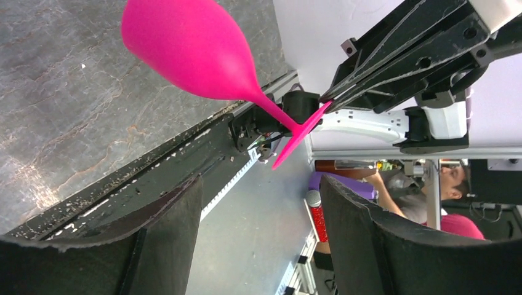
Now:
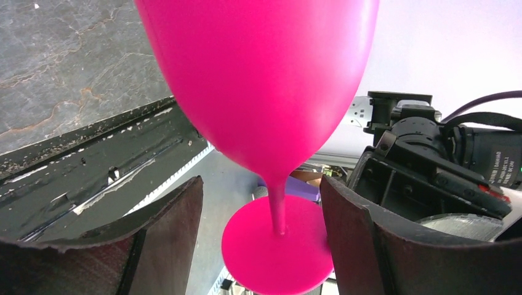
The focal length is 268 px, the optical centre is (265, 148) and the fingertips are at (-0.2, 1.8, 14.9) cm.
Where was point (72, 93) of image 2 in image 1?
[121, 132]
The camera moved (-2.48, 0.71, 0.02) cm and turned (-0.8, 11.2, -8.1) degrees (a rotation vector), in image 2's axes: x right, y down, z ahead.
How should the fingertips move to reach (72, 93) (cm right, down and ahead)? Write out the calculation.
Match in image 1: (121, 132)
Lens distortion: small
Without the rotation = (121, 132) rotated by (0.8, -11.2, 8.1) degrees = (49, 99)
Disparity in x = 49 − 72 = -23 px
Pixels from centre = 49 − 265 = -216 px
Depth = (focal length × move right − pixels from centre × move ahead) / disparity = (268 × (-2.48) − (-216) × 0.02) / (-23) = (-664.64 − (-4.32)) / (-23) = -660.32 / (-23) = 28.7 cm
Right of the camera ≈ -20.9 cm
Down from the camera ≈ -6.1 cm
Offset = (right, down, depth) − fingertips = (-20.9, -6.1, 28.7) − (-0.2, 1.8, 14.9) = (-20.7, -7.9, 13.8) cm
Would the fingertips close on that exact spot? no
